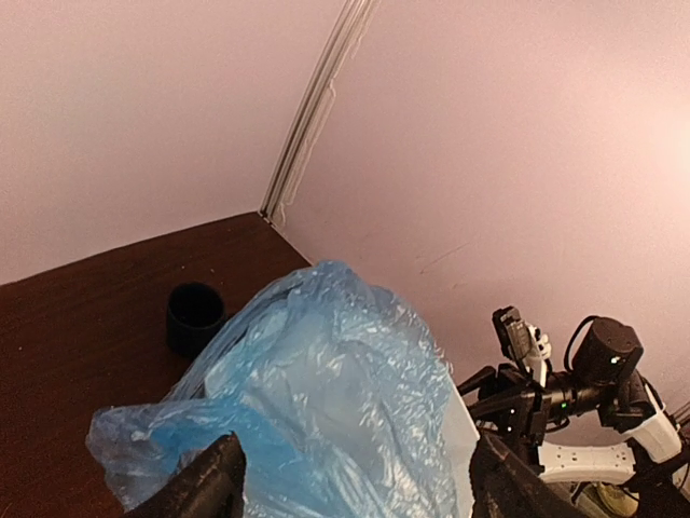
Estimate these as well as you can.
Does the gap between the lens and the spot at pixel (100, 97) exceed 30 in? Answer yes or no. -> No.
Which is nearer in depth, the spot at pixel (173, 183) or the spot at pixel (652, 298)? -> The spot at pixel (652, 298) is nearer the lens.
I'd like the distance from the camera to the spot at pixel (427, 38). No need to be exact. -> Estimated at 23 in.
